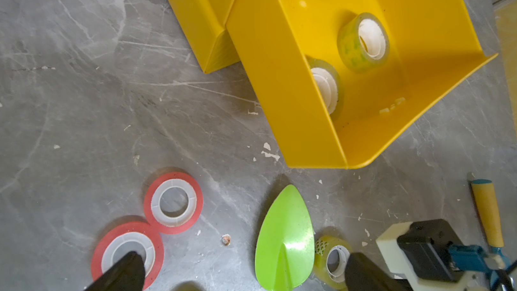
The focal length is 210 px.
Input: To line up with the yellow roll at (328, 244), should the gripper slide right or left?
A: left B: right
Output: B: right
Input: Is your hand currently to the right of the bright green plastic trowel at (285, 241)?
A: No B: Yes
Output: A: No
